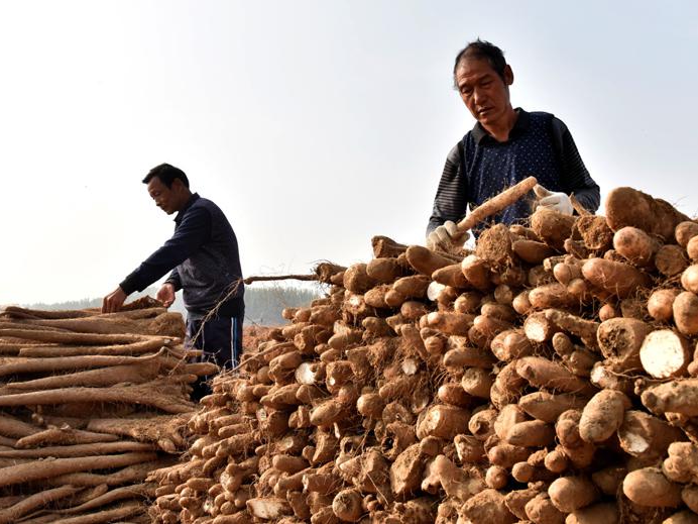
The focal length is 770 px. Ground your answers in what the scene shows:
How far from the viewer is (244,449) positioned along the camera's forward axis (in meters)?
3.79

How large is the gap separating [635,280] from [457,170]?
1.76m

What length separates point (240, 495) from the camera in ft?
12.2

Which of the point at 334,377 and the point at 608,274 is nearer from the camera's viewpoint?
the point at 608,274

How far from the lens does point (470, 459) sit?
8.38 ft

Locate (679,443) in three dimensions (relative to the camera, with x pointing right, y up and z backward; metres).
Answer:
(0.84, -0.46, -1.92)

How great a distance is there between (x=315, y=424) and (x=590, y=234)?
1.53 metres

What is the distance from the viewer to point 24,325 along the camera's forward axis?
570 cm

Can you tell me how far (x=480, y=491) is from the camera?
248 cm

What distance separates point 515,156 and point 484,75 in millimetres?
410

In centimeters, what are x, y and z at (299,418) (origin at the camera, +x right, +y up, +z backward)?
(-22, -70, -345)

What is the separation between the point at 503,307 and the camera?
2610 mm

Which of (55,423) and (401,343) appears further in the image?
(55,423)

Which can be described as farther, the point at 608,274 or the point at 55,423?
the point at 55,423

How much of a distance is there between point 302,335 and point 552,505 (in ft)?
5.25

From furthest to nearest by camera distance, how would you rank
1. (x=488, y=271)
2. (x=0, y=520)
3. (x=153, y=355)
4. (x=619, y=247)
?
(x=153, y=355) > (x=0, y=520) > (x=488, y=271) > (x=619, y=247)

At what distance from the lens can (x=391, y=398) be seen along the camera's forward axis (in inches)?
118

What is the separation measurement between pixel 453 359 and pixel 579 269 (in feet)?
1.87

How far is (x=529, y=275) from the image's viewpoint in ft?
8.47

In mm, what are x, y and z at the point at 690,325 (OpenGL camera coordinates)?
(879, -164, -1952)

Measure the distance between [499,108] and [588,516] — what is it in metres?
2.09

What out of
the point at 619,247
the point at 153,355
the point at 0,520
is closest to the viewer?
the point at 619,247

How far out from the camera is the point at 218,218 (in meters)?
5.73
